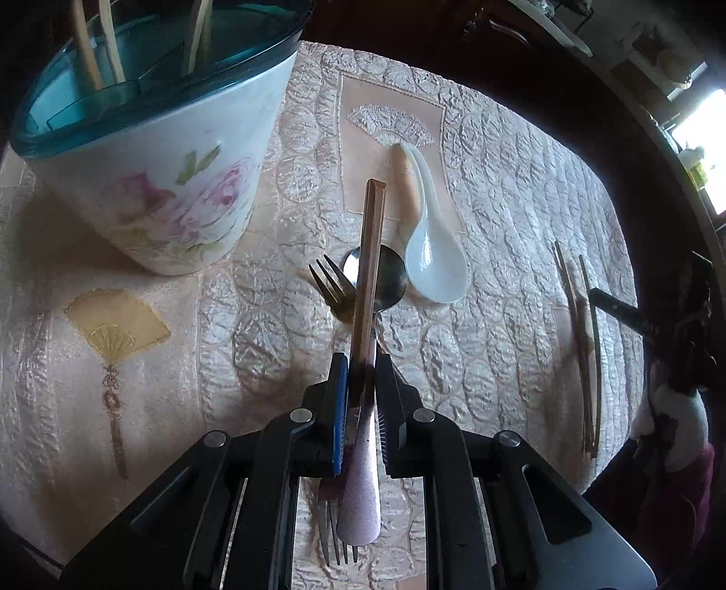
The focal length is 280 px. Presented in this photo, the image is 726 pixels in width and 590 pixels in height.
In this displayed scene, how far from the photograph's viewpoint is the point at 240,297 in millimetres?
142

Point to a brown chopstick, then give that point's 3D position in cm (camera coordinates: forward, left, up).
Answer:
(370,272), at (12.3, -0.5, 1.1)

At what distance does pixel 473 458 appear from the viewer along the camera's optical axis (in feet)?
0.21

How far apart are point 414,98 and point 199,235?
0.719 ft

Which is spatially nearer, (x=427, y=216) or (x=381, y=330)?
(x=381, y=330)

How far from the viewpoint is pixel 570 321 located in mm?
229

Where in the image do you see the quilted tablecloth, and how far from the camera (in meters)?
(499, 226), 0.232 meters

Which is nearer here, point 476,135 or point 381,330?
point 381,330

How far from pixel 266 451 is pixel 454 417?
132 mm

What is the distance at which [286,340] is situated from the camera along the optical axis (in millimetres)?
142

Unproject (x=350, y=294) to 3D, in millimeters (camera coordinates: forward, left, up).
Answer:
(158, 5, 1)

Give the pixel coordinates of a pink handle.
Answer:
[358,499]

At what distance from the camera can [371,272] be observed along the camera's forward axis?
0.12 m

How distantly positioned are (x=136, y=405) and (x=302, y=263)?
0.13 m

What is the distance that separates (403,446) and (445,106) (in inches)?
10.85

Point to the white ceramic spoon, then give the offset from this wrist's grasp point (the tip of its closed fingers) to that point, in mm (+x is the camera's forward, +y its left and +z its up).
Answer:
(431, 263), offset (57, -50, 58)

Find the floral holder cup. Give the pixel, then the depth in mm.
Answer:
[154,181], 59 mm

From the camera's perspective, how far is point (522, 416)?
6.85 inches

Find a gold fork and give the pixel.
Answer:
(342, 305)

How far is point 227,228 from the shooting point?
0.12m

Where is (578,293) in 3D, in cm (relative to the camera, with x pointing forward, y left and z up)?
(25.2, -25.5, 0.4)

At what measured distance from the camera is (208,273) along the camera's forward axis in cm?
14.1

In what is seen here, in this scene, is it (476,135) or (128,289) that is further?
(476,135)
